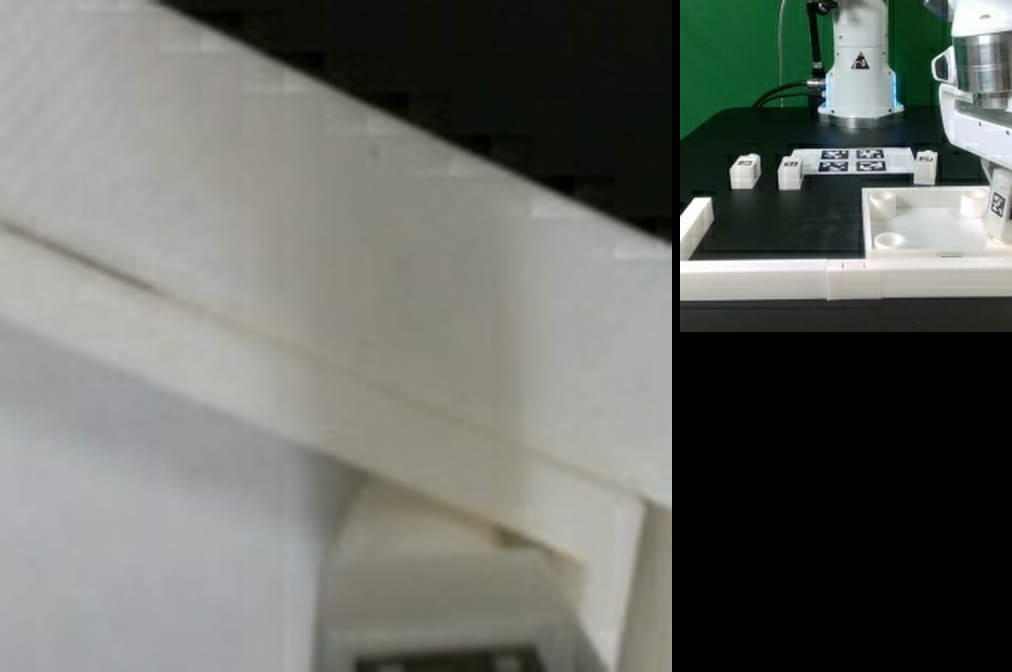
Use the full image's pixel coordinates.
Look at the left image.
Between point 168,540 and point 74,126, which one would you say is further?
point 168,540

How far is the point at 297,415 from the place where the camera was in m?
0.11

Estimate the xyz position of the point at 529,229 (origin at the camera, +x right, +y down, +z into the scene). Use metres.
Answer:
(0.027, -0.008, 0.111)

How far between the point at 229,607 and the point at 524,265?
0.210ft

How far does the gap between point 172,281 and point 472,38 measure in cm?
5.5

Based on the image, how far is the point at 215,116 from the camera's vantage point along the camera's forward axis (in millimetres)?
110

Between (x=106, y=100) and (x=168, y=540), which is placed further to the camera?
(x=168, y=540)

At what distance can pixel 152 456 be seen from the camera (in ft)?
0.47

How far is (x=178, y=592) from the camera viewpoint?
5.68 inches

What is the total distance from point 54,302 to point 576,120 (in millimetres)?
83

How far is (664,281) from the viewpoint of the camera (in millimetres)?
111

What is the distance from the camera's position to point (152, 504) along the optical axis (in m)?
0.14

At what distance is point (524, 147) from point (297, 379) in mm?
49

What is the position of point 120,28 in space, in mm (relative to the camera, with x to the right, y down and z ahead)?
(-27, -22, 109)

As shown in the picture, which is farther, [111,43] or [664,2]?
[664,2]

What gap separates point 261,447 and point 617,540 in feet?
0.20

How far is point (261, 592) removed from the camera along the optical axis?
14.4 cm

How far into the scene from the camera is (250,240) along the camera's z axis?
11.2 cm

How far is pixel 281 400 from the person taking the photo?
114mm

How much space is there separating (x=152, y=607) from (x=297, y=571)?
25mm

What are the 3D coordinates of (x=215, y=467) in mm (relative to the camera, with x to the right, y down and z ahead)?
(-21, 13, 142)
